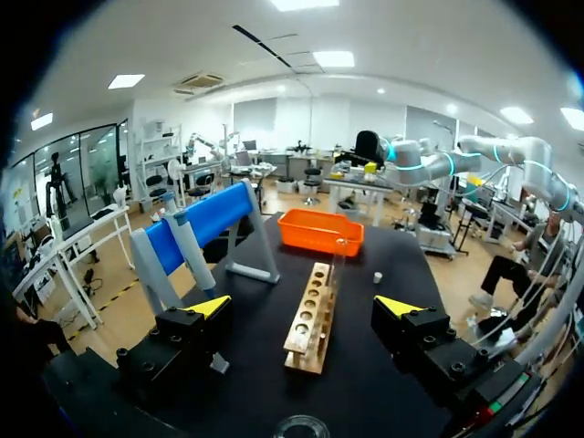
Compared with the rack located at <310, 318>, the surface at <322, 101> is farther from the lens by 4.09 m.
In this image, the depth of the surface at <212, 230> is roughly 0.30 m.
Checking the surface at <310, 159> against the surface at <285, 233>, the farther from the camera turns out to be the surface at <310, 159>.
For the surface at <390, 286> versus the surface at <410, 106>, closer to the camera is the surface at <390, 286>.
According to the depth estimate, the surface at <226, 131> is 2.71 m from the camera.
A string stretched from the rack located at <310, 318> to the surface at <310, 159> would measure 4.20 m.
